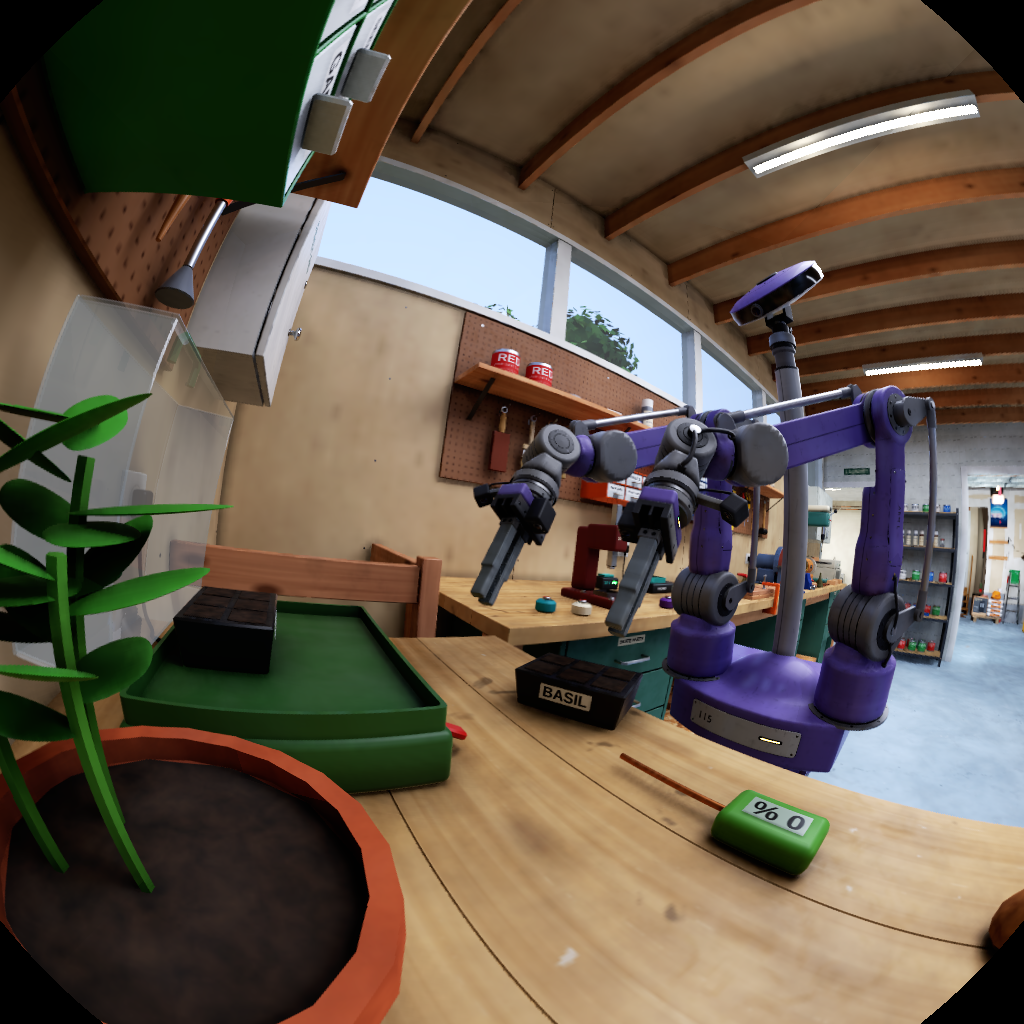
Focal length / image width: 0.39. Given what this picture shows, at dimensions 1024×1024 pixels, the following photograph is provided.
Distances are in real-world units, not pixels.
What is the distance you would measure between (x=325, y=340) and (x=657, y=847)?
57.98 inches

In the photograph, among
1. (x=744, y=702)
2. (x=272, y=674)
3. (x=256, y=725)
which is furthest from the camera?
(x=744, y=702)

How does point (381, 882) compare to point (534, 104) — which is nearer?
point (381, 882)

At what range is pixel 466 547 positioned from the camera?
1.48 meters

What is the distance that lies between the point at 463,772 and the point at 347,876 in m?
0.23

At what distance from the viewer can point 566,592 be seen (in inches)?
49.62

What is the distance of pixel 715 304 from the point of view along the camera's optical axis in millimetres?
2518

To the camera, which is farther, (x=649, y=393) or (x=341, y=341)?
(x=649, y=393)

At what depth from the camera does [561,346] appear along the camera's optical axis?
1.68 metres

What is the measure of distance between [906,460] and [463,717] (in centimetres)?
589.8

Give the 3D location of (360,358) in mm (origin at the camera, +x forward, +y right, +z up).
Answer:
(1238, -529, 536)

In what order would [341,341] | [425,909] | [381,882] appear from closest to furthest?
1. [381,882]
2. [425,909]
3. [341,341]

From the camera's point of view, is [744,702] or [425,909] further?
[744,702]

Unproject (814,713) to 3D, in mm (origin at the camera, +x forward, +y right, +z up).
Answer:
(473, 517, -344)

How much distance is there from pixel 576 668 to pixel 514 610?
545 mm

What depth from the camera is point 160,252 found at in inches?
9.12

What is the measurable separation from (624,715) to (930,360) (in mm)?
3869

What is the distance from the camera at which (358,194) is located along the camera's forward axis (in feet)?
1.56

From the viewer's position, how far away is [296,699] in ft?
0.79

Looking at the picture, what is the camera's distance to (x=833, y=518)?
6932 mm

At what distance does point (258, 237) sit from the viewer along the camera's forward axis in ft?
1.53

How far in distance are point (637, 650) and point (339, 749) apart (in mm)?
1018

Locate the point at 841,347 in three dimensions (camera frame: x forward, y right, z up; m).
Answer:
(2.459, 2.967, 1.481)
